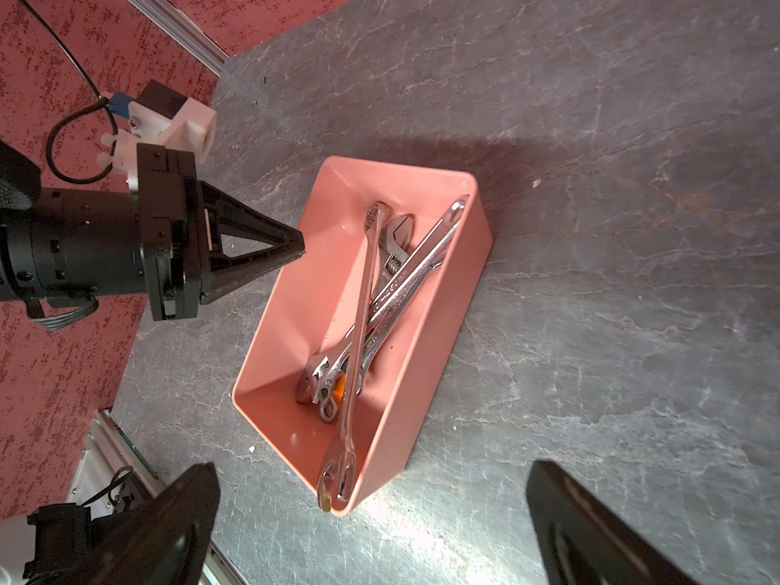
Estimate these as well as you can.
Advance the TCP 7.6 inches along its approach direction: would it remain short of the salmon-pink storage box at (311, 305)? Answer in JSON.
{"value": true}
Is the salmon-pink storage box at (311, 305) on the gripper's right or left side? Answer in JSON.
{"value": "left"}
